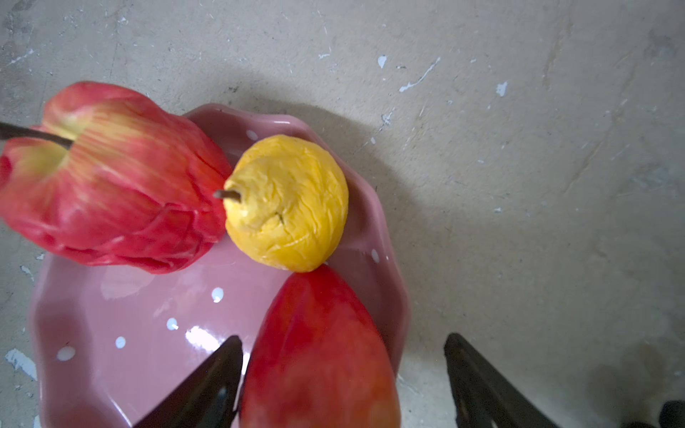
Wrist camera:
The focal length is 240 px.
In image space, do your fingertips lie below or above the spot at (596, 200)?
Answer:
below
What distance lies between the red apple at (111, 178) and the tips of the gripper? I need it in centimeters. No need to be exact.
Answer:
10
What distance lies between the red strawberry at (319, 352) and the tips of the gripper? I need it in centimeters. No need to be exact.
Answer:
2
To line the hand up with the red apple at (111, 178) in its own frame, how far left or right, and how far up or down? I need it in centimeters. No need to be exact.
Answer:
left by 7, up by 6
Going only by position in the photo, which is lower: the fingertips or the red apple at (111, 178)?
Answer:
the fingertips
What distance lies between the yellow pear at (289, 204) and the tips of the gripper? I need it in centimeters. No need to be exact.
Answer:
6
